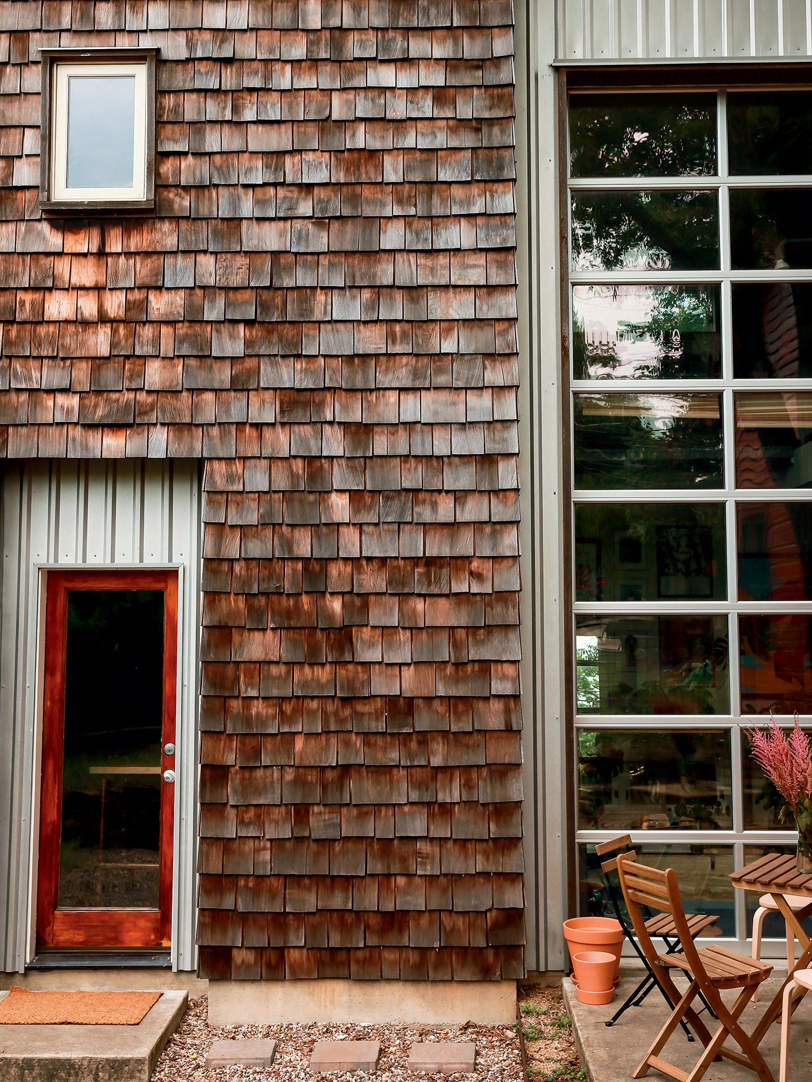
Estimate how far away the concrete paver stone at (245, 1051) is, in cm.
360.9
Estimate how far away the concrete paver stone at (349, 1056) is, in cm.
359.2
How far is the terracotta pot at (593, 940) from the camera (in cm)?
386.5
